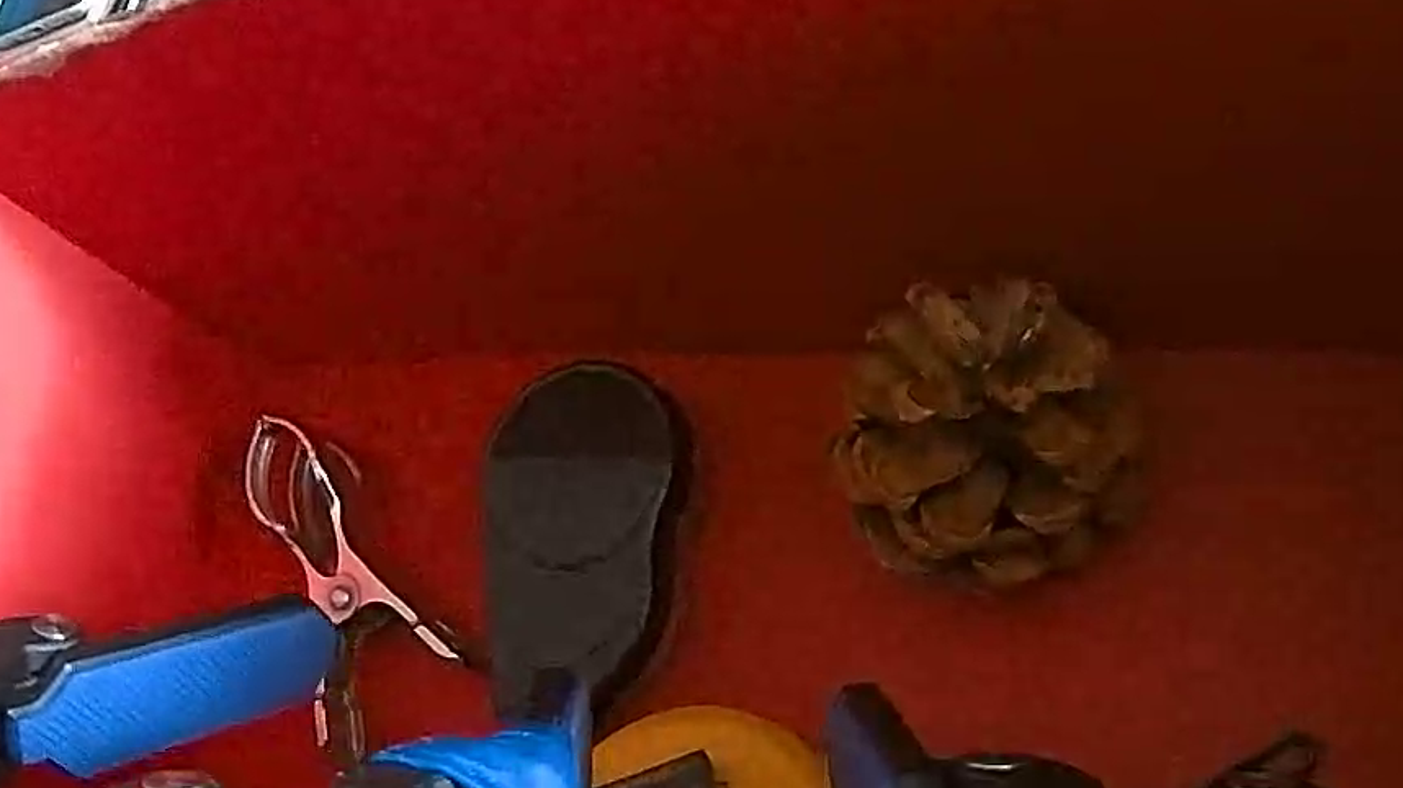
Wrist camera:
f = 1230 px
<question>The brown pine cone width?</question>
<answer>0.049 meters</answer>
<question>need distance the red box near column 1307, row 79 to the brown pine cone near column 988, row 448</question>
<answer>0.074 meters</answer>
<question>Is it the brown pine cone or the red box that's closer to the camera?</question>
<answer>the red box</answer>
